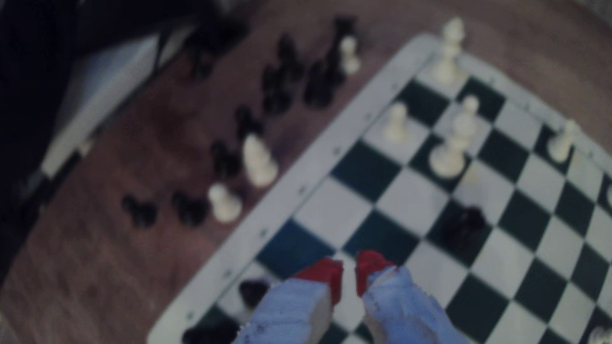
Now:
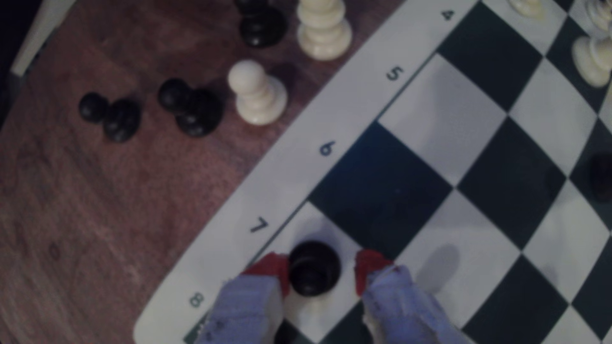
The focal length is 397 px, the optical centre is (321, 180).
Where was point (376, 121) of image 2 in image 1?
[290, 217]
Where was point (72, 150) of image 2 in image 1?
[109, 230]
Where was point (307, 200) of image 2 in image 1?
[253, 260]
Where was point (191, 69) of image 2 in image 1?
[187, 189]
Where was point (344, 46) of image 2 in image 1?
[273, 177]
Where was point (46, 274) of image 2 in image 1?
[83, 308]
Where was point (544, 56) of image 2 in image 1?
[405, 165]
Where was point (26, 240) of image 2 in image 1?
[68, 285]
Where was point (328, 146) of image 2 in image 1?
[264, 232]
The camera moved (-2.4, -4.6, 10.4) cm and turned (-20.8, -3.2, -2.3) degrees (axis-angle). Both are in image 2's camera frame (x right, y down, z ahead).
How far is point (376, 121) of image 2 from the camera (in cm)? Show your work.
Match in image 1: (290, 217)
Lens distortion: small
With the camera's turn undone = (290, 217) rotated by (20.8, 3.2, 2.3) degrees = (313, 69)
Parallax in x = 313 - 376 = -63 px
Pixels from centre = 313 - 321 = -8 px
Depth = (focal length · move right - pixels from centre · move ahead) / parallax = (397 · (-2.4) - (-8) · 10.4) / (-63) = (-952.8 - (-83.2)) / (-63) = -869.6 / (-63) = 13.8 cm
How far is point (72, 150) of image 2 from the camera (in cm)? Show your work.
Match in image 1: (109, 230)
Lens distortion: too large to triangulate
Depth ≈ 14.7 cm
